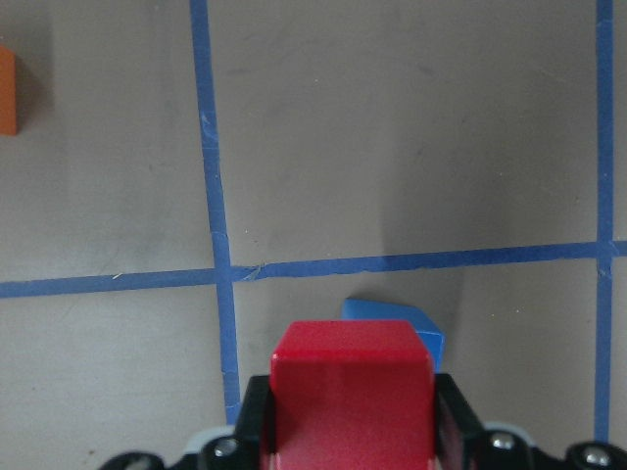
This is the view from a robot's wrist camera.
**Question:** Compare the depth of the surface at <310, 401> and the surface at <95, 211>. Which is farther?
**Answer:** surface at <95, 211>

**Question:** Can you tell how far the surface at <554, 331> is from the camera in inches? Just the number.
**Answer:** 11.3

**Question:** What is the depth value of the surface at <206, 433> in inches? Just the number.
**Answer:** 11.3

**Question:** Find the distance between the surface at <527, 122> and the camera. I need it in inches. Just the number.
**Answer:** 10.6

